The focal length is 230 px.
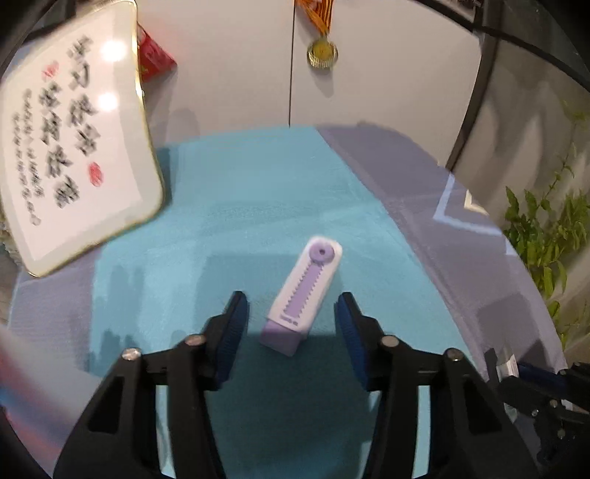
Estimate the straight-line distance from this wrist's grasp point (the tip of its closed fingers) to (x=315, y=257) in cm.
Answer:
2.8

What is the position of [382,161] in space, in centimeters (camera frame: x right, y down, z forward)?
(10.4, -9.5, 24.7)

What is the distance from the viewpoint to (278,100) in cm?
41.2

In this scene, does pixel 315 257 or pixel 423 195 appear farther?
pixel 423 195

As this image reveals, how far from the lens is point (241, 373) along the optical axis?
0.103m

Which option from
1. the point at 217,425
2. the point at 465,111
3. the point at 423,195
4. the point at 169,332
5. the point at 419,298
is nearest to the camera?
the point at 217,425

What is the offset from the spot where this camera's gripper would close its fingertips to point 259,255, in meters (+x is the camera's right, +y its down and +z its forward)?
(-0.025, -0.025, 0.021)

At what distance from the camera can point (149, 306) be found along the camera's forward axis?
4.75 inches

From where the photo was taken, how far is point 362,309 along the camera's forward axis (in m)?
0.130

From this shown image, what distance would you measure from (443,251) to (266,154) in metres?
0.207

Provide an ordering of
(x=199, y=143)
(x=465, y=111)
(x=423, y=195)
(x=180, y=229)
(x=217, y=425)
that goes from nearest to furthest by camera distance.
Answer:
(x=217, y=425) < (x=180, y=229) < (x=423, y=195) < (x=199, y=143) < (x=465, y=111)

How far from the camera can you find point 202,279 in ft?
0.450

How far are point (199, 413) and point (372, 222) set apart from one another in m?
0.172

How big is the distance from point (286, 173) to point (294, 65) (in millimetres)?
318

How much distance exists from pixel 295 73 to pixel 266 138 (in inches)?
9.24

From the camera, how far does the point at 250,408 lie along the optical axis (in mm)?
90

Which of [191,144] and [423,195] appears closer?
[423,195]

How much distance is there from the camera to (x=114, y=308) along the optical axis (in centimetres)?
11.5

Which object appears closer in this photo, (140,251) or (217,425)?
(217,425)

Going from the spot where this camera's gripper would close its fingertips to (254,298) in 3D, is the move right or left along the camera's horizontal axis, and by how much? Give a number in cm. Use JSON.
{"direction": "left", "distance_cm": 2.5}

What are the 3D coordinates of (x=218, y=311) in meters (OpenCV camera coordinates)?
(-0.046, 0.042, 0.124)

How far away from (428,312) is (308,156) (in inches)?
7.79

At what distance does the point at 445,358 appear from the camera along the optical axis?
0.200 ft

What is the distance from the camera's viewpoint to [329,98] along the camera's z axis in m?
0.425

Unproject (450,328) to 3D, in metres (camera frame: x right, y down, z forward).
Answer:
(0.105, 0.060, 0.120)

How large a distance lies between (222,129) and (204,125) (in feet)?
0.141

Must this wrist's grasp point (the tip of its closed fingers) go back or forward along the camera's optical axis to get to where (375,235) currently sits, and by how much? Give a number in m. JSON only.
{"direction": "forward", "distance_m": 0.038}
